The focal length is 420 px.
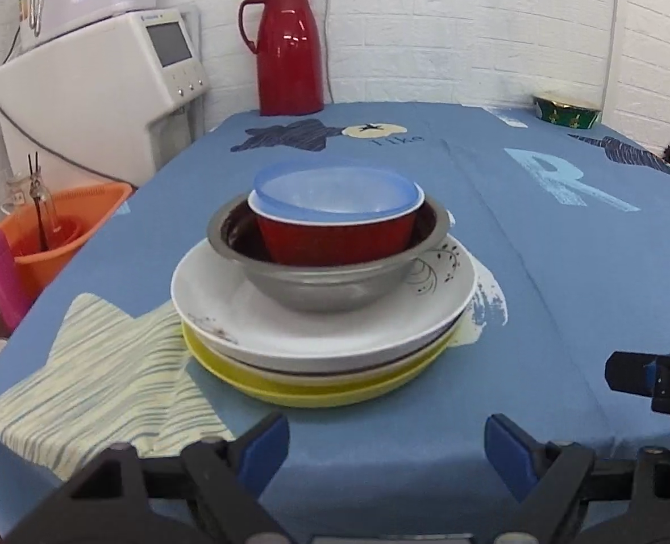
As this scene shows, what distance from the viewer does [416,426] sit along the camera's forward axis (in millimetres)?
198

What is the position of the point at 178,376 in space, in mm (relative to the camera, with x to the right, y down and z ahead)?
(-95, 60, 237)

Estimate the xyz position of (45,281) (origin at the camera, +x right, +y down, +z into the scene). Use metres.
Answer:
(-0.484, 0.001, 0.582)

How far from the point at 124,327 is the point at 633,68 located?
3.811 feet

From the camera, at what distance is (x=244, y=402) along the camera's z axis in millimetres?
218

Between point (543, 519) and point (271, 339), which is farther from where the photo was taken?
point (271, 339)

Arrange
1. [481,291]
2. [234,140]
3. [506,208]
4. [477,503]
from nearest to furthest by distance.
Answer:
1. [477,503]
2. [481,291]
3. [506,208]
4. [234,140]

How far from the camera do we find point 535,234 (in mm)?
355

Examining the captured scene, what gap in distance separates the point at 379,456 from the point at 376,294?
93mm

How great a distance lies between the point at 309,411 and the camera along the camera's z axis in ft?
0.693

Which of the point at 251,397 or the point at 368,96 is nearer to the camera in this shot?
the point at 251,397

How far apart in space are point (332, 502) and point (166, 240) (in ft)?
0.971

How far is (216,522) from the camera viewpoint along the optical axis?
65 mm

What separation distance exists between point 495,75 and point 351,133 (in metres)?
0.447

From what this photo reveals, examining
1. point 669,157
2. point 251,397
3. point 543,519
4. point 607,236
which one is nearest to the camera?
point 543,519

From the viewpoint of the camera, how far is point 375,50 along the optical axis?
849mm

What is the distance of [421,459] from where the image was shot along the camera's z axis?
182 millimetres

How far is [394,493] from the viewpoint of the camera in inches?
7.21

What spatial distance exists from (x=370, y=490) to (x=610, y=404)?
142 mm

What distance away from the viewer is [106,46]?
2.059ft

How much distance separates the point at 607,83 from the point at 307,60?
71.7cm

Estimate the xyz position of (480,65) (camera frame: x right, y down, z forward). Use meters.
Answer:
(0.311, -0.482, 0.847)
